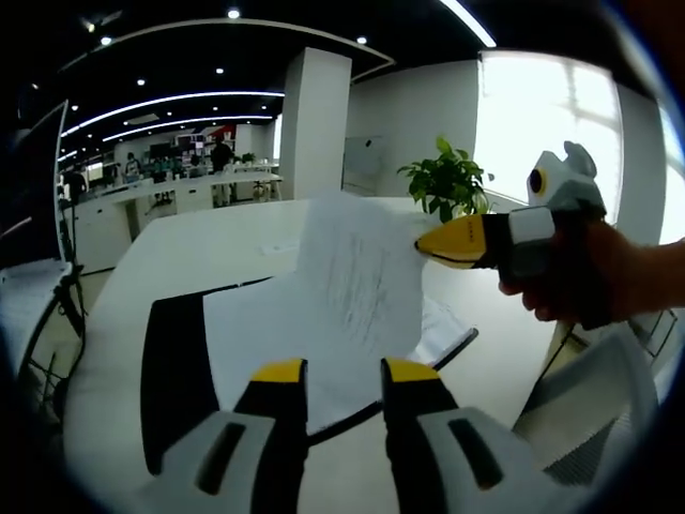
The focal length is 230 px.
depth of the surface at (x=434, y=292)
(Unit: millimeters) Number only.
426
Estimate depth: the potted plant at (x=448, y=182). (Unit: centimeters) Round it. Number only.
79
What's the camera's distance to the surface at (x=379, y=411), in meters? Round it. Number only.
0.20
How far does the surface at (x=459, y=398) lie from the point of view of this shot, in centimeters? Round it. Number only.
21
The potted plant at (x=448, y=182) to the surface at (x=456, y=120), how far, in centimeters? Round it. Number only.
212
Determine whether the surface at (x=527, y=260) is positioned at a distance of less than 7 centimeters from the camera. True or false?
False.
